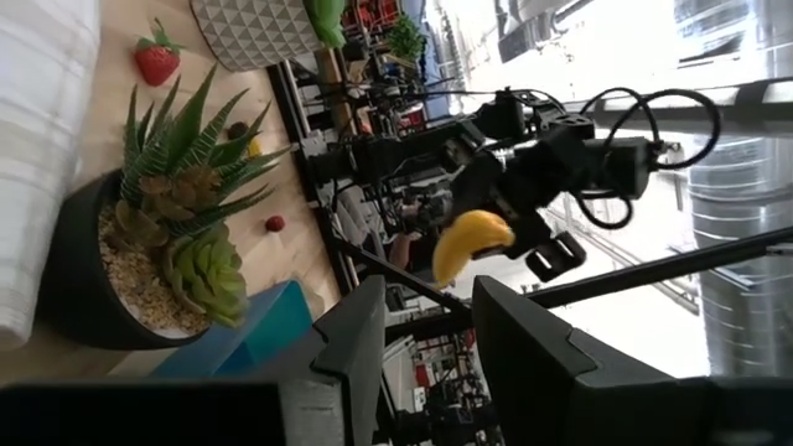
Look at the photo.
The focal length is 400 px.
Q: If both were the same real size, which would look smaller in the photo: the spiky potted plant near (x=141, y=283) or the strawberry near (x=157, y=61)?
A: The strawberry.
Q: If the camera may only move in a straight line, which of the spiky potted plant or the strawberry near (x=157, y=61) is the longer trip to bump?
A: The strawberry.
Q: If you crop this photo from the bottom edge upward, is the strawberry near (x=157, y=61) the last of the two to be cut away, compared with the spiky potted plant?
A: Yes.
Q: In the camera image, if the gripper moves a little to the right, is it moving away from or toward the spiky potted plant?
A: Away from.
